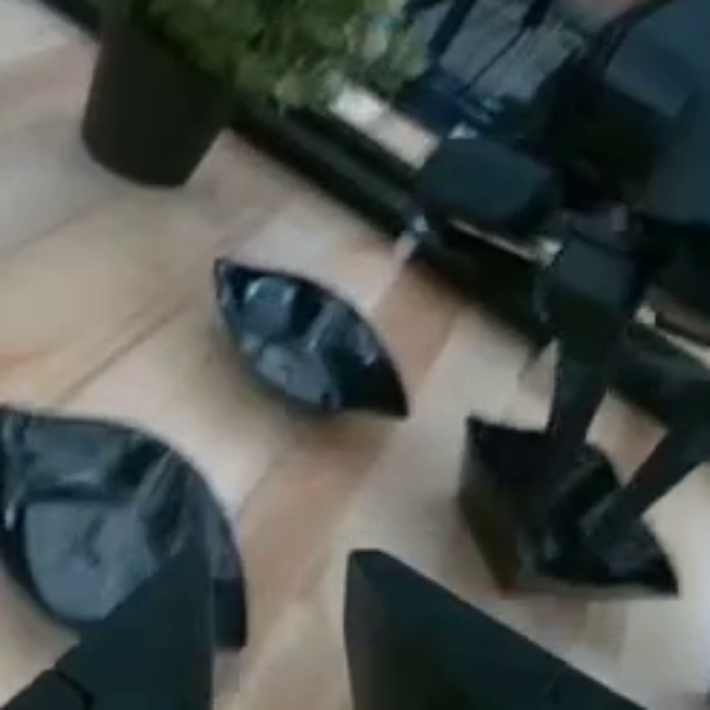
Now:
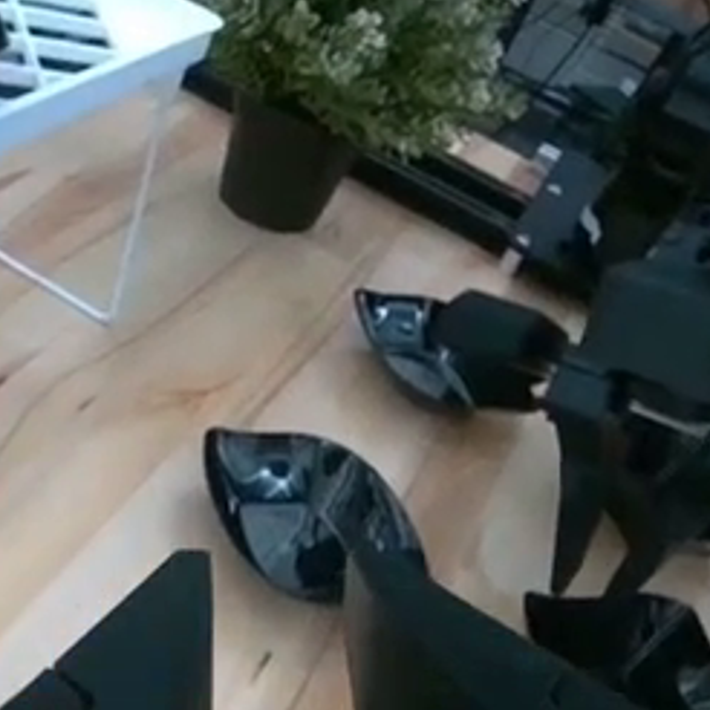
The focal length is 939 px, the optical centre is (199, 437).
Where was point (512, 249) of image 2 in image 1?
[408, 233]
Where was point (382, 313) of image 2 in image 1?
[249, 289]
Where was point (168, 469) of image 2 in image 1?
out of view
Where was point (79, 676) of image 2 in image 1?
on the gripper
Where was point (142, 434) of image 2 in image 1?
out of view
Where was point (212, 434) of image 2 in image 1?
out of view
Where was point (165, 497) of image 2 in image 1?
out of view
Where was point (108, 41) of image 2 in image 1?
out of view
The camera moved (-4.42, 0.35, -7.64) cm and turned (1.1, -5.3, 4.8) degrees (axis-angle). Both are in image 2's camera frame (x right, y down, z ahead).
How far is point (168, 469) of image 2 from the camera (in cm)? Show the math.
In image 1: out of view, so can't triangulate
Estimated depth ≈ 40.9 cm
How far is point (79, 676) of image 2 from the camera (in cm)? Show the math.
In image 1: it moves with the camera, so can't triangulate
Estimated depth ≈ 7.3 cm
